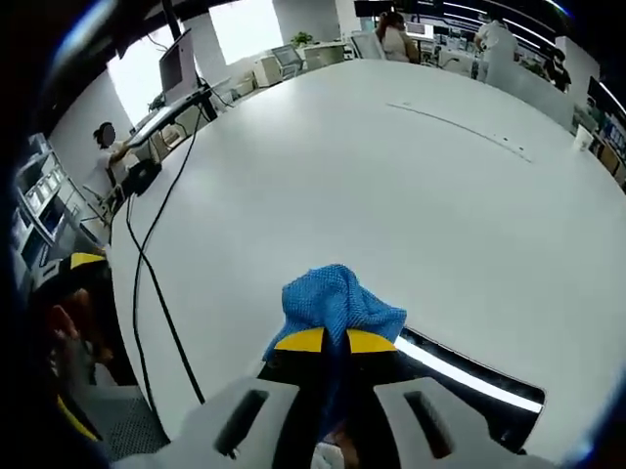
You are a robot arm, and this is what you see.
The spot at pixel [283, 249] and the spot at pixel [242, 342]: which of them is farther from the lens?
The spot at pixel [283, 249].
What's the front-to-back distance from the spot at pixel [309, 218] to the spot at pixel [329, 141], relative to the camera?
About 7.3 cm.
Tell me how far into the scene the spot at pixel [307, 114] sits, measured from the camera.
About 33.9 cm.
How far do you reckon the spot at pixel [315, 124] is from the spot at pixel [307, 114]?
About 5.6 cm.
How far into the scene is the spot at pixel [315, 124], counting from the camera?
About 30.8 cm.
Say how far the spot at pixel [329, 141] is from the spot at pixel [283, 249].
About 17.6 cm.
How far is the spot at pixel [374, 113] from where the picture was taken?
About 30.4 cm.
